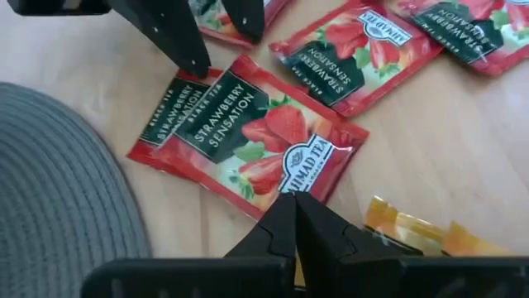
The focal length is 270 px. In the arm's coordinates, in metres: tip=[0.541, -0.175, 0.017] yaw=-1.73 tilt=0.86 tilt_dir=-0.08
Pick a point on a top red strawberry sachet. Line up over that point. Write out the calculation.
Top red strawberry sachet: at (310, 179)
Where the gripper would land: (292, 210)
Offset right in the picture ≈ 0.008 m
Offset up in the picture ≈ 0.010 m
Picture right, in the arm's axes = (cos(yaw), sin(yaw)) = (cos(-1.73), sin(-1.73)) = (-0.159, -0.987)
Picture up, in the arm's axes = (-sin(yaw), cos(yaw)) = (0.987, -0.159)
Move = offset right × picture right + offset up × picture up = 0.008 × (-0.159, -0.987) + 0.010 × (0.987, -0.159) = (0.009, -0.009) m
Goal = tip + move = (0.541, -0.175) + (0.009, -0.009) = (0.550, -0.184) m
Distance to move = √(0.009² + (-0.009)²) = 0.013 m
Lined up before the move (within 0.02 m)? 0.013 < 0.02, so yes
